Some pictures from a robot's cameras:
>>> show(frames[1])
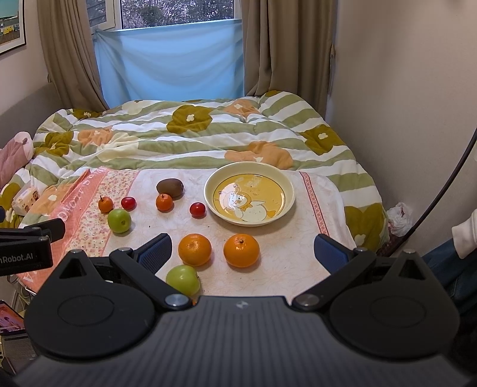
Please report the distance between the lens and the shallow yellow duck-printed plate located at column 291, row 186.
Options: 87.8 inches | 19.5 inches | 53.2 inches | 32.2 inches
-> 19.5 inches
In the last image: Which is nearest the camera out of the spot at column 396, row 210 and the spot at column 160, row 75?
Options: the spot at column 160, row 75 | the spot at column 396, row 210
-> the spot at column 396, row 210
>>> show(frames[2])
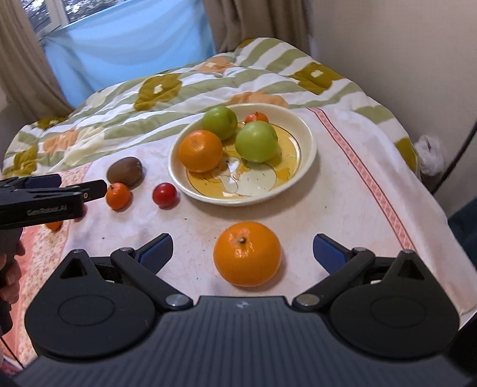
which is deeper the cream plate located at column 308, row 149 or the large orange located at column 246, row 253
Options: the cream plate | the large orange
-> the cream plate
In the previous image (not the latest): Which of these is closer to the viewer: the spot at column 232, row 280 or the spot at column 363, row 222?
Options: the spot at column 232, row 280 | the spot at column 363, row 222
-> the spot at column 232, row 280
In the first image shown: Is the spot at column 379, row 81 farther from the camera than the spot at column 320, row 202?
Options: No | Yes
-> Yes
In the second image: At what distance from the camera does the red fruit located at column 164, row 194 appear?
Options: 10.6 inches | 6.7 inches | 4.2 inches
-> 10.6 inches
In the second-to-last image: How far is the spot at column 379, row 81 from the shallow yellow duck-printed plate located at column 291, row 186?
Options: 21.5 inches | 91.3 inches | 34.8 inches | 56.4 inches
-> 34.8 inches
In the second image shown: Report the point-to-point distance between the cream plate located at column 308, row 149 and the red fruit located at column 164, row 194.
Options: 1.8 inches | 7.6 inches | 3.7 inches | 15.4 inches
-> 7.6 inches
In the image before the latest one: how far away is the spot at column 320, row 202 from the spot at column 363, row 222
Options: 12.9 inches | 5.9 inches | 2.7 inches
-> 12.9 inches
